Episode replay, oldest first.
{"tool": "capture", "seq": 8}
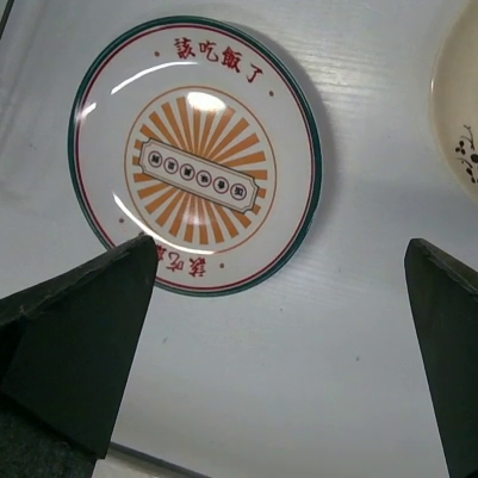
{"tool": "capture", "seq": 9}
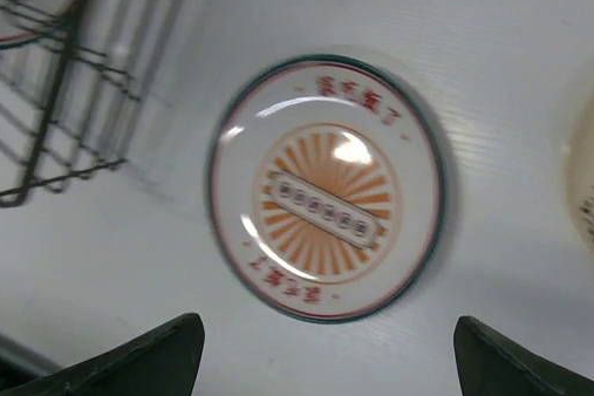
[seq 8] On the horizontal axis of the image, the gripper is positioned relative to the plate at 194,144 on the right.
